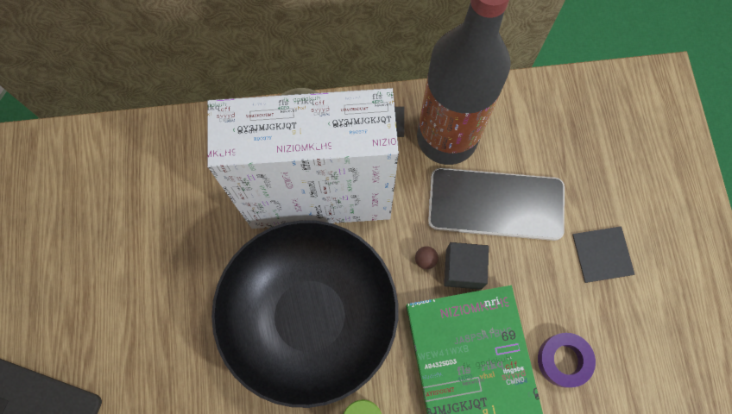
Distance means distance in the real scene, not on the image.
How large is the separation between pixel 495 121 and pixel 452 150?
0.10 meters

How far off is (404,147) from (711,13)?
4.985ft

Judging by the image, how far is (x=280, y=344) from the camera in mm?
720

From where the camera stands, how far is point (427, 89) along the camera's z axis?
0.66 metres

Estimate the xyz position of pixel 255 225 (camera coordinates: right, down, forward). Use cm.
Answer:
(-12.9, 2.2, 74.8)

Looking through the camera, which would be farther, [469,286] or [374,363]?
[469,286]

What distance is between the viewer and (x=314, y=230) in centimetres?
71.9

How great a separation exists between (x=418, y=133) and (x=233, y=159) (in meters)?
0.29

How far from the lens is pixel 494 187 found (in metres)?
0.77

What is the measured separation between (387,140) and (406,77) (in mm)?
966

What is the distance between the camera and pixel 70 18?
1133 millimetres

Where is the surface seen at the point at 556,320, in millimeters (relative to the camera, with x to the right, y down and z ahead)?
(216, 129, 730)

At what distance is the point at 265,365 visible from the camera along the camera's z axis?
2.302 feet

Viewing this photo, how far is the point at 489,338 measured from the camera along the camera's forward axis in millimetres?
706

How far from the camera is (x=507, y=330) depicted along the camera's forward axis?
0.71 metres

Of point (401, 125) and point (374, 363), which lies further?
point (401, 125)

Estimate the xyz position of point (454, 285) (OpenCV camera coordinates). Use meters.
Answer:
(0.101, 0.090, 0.731)

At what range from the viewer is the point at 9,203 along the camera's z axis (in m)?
0.77

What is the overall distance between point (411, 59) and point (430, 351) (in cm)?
85.6

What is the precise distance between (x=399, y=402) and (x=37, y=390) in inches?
15.52
